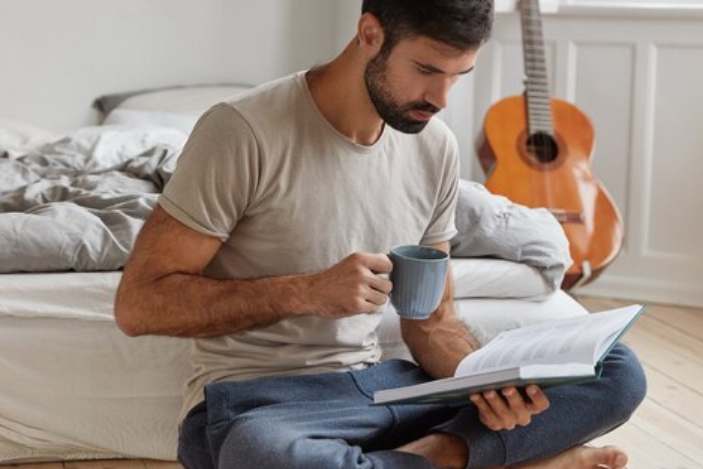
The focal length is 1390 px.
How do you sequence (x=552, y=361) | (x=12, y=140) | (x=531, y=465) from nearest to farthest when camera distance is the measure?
(x=552, y=361) < (x=531, y=465) < (x=12, y=140)

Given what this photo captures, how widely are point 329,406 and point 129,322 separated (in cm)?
34

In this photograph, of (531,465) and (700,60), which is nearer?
(531,465)

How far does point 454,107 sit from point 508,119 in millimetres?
392

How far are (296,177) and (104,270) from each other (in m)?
0.63

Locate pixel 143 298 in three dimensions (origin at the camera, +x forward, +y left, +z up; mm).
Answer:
(2054, 308, -95)

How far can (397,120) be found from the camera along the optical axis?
206cm

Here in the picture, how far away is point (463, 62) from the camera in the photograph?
2.03 metres

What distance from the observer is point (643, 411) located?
9.77 feet

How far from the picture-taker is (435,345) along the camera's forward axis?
2.30 m

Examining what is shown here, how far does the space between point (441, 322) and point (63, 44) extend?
2.64 m

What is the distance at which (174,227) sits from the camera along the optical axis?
205 cm

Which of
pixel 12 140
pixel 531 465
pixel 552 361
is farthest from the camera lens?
pixel 12 140

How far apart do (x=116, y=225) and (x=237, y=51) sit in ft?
7.63

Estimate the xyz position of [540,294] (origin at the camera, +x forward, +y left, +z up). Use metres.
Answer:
(2.83, -0.39, -0.12)

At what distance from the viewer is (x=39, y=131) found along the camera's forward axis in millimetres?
4089

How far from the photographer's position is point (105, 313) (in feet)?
8.33

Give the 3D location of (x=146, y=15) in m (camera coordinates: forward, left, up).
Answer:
(4.71, 0.69, 0.74)

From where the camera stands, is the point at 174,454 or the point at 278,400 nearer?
the point at 278,400

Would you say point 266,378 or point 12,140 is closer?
point 266,378

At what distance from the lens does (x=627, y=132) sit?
417cm

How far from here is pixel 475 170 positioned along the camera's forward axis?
4403 mm

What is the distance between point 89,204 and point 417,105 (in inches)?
39.7
